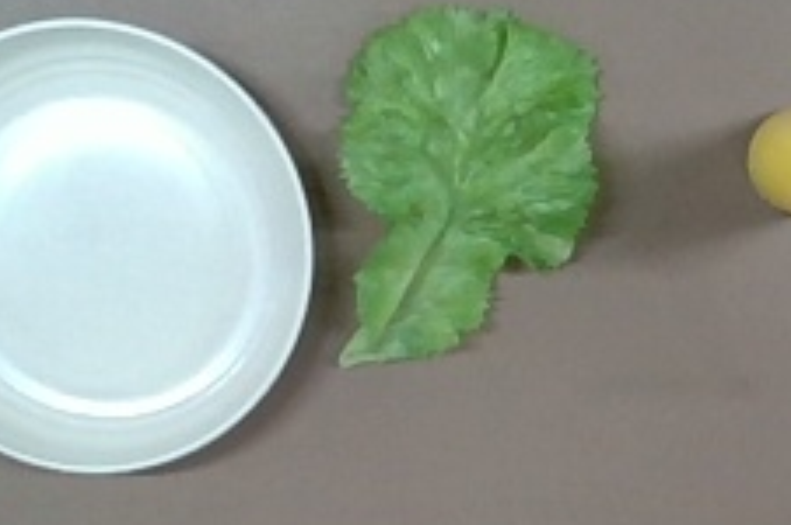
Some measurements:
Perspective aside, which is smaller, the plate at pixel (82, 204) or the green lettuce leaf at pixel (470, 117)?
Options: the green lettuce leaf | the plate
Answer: the green lettuce leaf
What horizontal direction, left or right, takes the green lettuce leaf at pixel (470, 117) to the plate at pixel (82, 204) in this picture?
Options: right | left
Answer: left
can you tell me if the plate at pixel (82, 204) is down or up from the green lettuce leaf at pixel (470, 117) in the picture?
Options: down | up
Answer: down
